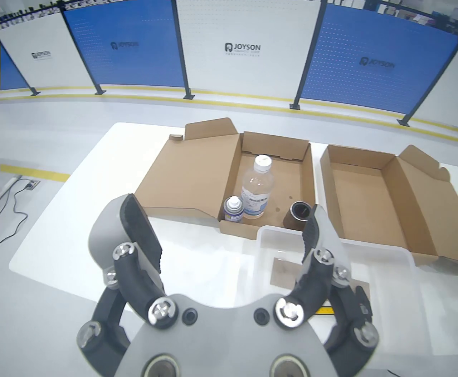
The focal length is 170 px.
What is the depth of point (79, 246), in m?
0.41
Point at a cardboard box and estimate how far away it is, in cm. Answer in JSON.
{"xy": [194, 173], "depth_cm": 48.2}
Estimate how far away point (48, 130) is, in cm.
201.8
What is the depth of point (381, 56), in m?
1.61
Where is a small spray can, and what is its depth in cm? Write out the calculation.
Position in the image: (233, 204)
Edge pixels: (223, 208), (243, 208)
Size in the image = 243 - 223 = 20 px
Actual size ≈ 4.1 cm
Distance = focal length * actual size / size in the image = 170 * 4.1 / 20 = 34.8 cm
